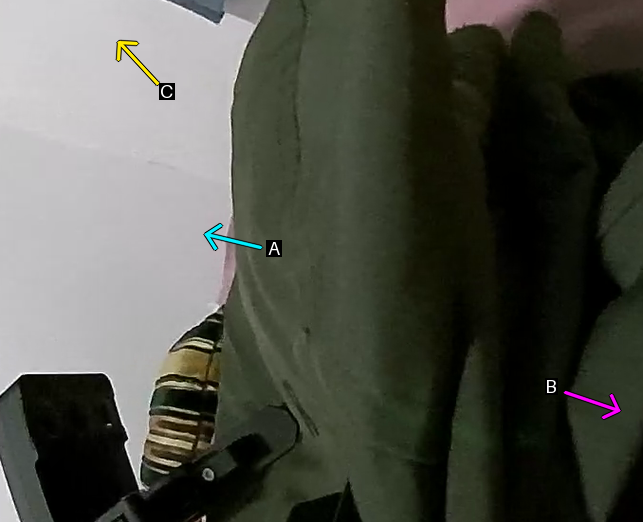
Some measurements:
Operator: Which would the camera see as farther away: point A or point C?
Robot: point A
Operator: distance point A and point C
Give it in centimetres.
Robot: 54.5
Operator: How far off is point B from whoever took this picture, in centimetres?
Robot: 8.3
